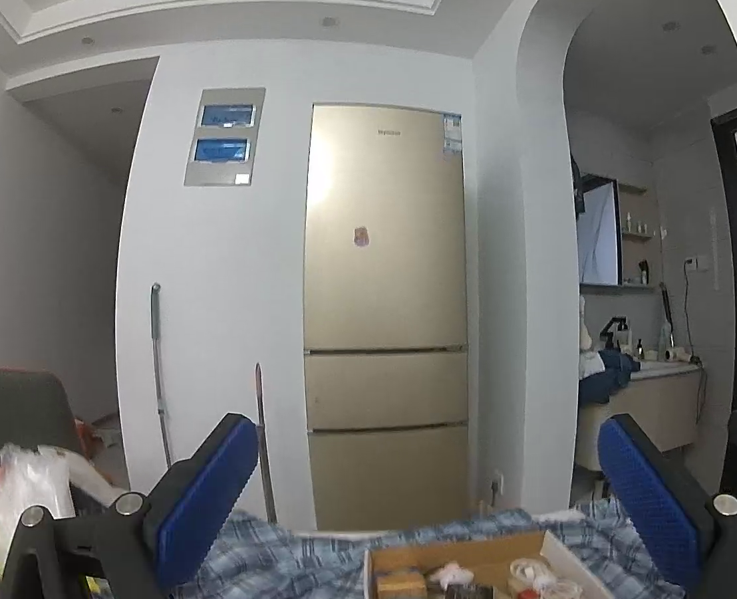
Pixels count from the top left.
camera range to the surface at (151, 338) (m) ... 1.6
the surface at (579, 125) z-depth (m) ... 2.0
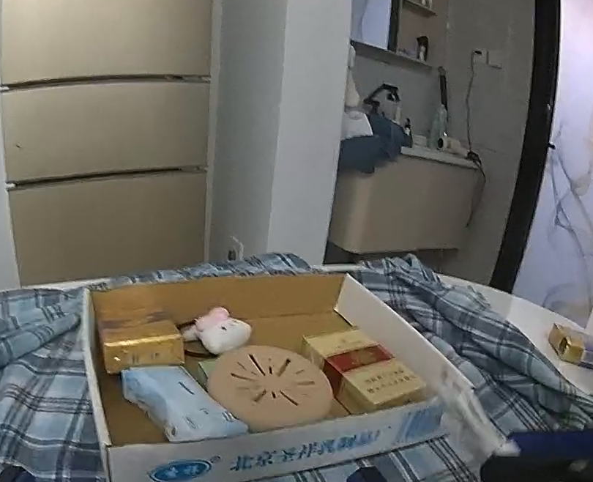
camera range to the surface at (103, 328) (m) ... 0.3
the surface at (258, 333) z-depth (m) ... 0.4
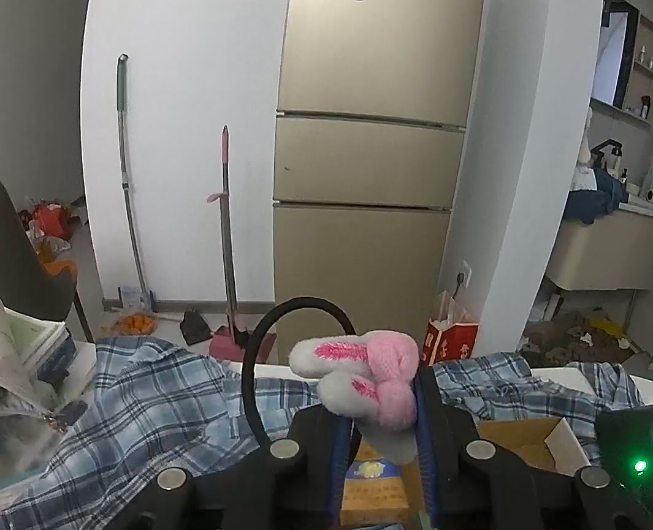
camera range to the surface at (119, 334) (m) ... 1.5
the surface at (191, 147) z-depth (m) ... 1.4
